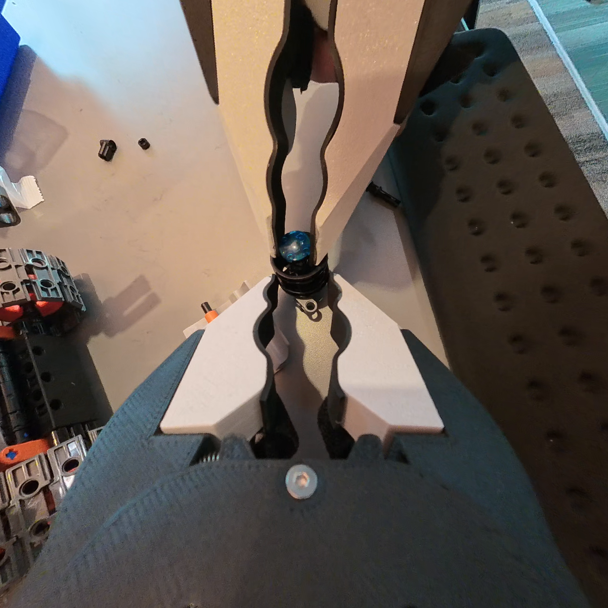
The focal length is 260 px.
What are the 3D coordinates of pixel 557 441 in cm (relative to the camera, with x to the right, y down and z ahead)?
(11.3, 6.1, 11.4)

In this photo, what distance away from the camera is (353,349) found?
0.279ft

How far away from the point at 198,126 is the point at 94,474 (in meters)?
0.239

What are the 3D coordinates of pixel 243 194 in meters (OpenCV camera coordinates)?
(-0.045, -0.080, 0.186)

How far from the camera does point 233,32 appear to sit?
0.276ft

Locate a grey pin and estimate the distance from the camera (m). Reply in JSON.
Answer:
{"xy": [310, 306], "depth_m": 0.153}

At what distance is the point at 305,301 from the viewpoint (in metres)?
0.145

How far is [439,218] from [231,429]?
5.88 inches

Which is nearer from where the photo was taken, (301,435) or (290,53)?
(290,53)

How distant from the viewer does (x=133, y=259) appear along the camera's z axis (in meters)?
0.182

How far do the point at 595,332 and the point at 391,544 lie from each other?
0.152 meters

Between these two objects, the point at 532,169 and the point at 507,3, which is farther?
the point at 507,3

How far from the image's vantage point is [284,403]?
0.148 m

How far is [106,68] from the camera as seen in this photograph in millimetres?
233

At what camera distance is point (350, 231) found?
0.170 metres

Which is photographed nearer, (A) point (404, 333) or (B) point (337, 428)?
(A) point (404, 333)

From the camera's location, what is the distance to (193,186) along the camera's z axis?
0.631 feet

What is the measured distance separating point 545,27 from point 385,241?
2.529 metres
